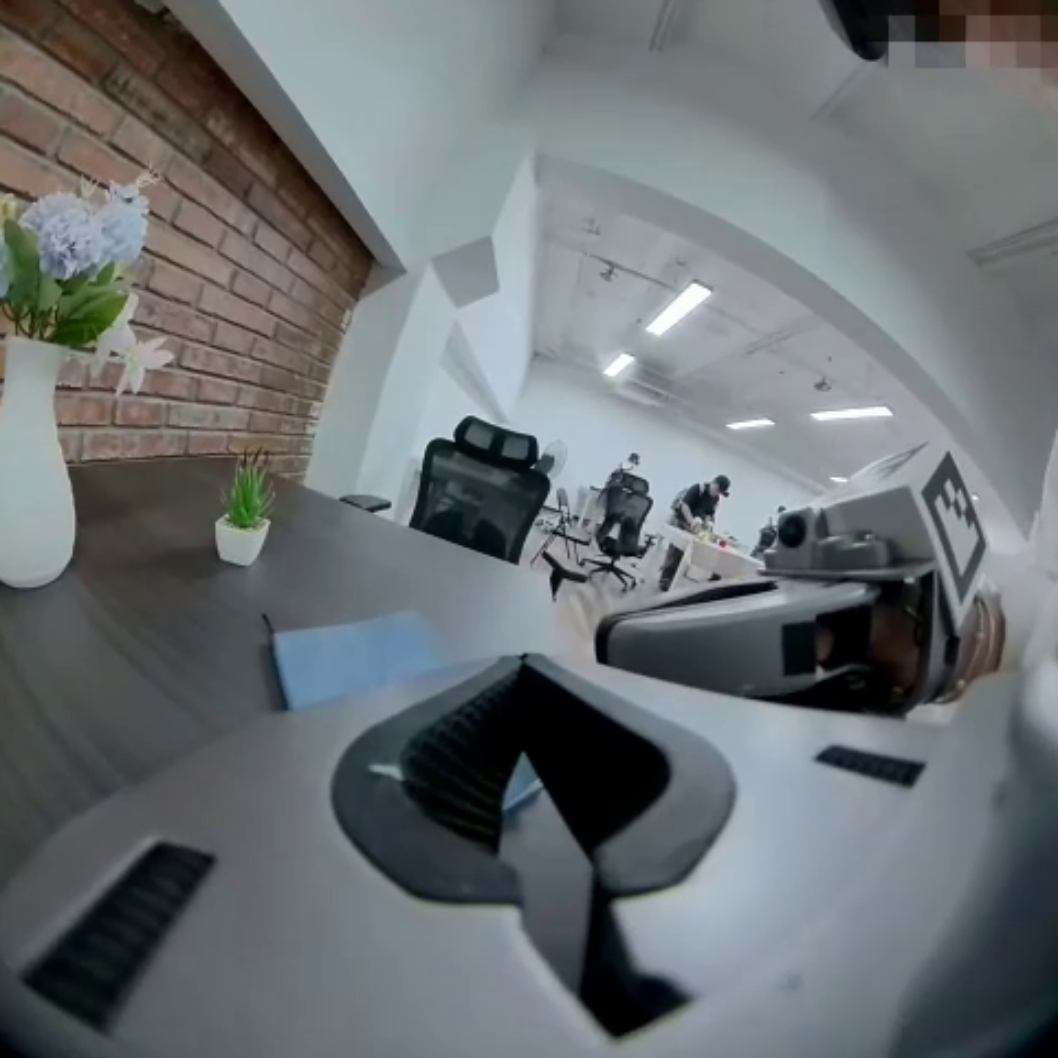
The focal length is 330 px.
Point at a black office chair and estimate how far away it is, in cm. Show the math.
Pixel: (476, 489)
Edge pixels: (420, 465), (541, 506)
Apparent span = √((541 - 420)² + (506 - 465)²) = 128 px
Real span ≈ 49.7 cm
Depth = focal length × real span / apparent span = 330 × 49.7 / 128 = 128.1 cm
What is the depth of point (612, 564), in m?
3.454
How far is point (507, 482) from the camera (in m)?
1.301
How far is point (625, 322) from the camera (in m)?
3.837
